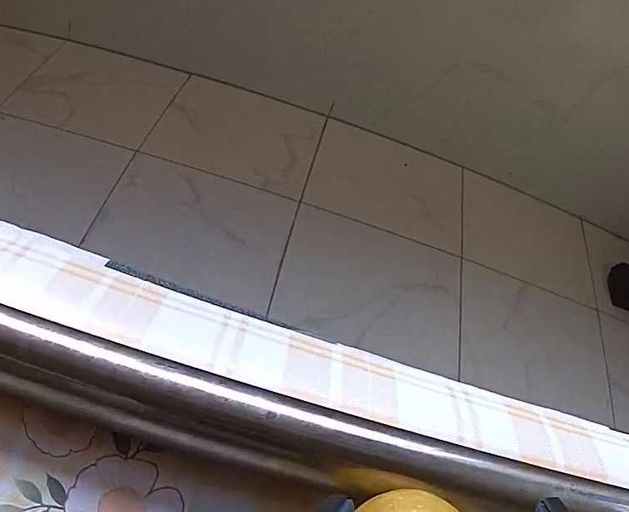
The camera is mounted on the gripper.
How far away does point <79, 101> sit from the point where this was shot? In millimeters, please. Leave out the unit.
=> 1089
How far away does the pole near <205, 384> sit from the point where this was shot? In millimeters, please. Leave out the unit.
=> 194
How far away does point <624, 350> sit from the point where this was shot? In millimeters, please. Leave out the unit.
=> 1059
How far away does point <284, 268> sit from the point where this was shot? In millimeters, please. Leave out the unit.
=> 956
How far away does point <565, 82> sit from the point where this was shot? In millimeters, please. Leave out the unit.
=> 1088
How far away does point <417, 46> sit from the point where this was shot? In millimeters, please. Leave out the unit.
=> 1110
What is the distance between the camera and point <201, 282>? In millimeters, please. Leave out the unit.
=> 894
Please determine how far apart the pole near <205, 384> and point <79, 101> are. In millimeters, please. Leave out the unit.
=> 1042
